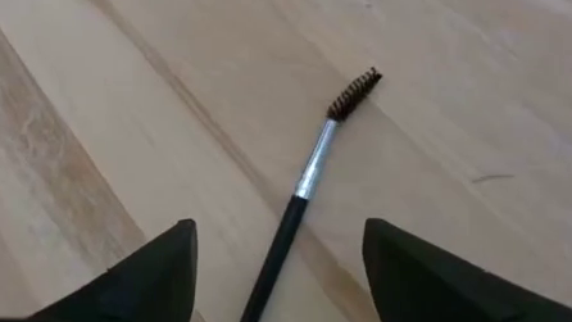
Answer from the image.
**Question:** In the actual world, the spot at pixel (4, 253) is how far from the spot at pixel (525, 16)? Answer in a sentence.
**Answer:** It's about 20.8cm.

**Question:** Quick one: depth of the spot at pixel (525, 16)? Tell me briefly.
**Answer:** 15.4cm, roughly.

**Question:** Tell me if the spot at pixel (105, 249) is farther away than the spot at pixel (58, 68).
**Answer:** no

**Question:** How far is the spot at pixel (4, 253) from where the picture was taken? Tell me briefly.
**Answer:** 14.7cm.

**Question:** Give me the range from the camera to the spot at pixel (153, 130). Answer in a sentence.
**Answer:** Its depth is about 15.6cm.

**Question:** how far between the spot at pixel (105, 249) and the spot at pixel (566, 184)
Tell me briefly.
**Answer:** Looks like 15.3cm.

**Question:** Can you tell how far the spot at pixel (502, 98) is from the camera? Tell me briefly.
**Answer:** About 14.7cm from the camera.

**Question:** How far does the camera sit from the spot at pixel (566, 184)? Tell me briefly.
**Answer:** 13.7cm from the camera.

